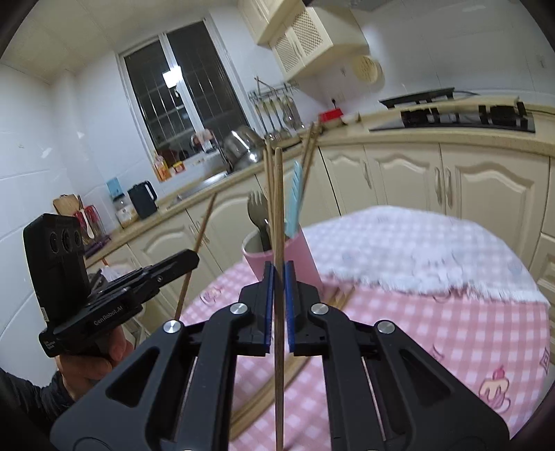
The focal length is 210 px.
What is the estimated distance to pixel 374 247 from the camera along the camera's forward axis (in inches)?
13.03

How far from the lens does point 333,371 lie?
0.05m

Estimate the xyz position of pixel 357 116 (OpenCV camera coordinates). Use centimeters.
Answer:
(62.2, -77.5, 150.5)

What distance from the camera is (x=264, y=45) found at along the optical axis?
4.903 feet

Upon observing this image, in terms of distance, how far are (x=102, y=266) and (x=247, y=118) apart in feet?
5.25

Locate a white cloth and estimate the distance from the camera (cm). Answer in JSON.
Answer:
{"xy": [416, 249], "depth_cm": 27.6}

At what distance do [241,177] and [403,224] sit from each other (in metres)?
0.96

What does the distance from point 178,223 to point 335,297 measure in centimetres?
104.5

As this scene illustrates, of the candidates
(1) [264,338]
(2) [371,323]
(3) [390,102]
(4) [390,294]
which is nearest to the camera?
(1) [264,338]

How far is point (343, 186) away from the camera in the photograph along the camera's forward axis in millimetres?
1241

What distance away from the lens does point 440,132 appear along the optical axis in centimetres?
50.8

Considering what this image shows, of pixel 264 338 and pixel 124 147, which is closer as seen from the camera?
pixel 264 338

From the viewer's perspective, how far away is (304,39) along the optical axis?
3.671ft

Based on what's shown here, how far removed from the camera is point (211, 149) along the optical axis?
1.49 metres

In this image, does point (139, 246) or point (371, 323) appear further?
point (139, 246)

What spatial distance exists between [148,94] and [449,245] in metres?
2.07

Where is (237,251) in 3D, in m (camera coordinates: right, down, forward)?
(-0.252, 0.225, 1.251)

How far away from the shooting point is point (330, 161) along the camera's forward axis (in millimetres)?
1230
